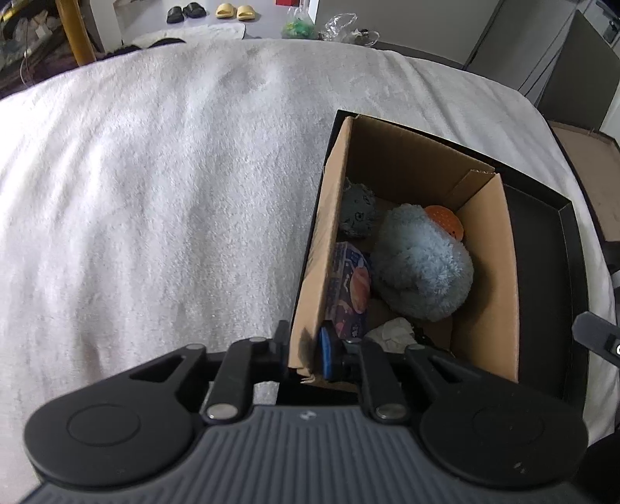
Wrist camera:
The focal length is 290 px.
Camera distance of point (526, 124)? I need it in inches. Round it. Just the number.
16

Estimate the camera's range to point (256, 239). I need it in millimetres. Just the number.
254

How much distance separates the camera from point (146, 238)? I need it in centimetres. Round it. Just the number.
24

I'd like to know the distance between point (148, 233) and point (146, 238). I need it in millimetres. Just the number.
6

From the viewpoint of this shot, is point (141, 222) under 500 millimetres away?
Yes

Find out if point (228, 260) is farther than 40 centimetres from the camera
No

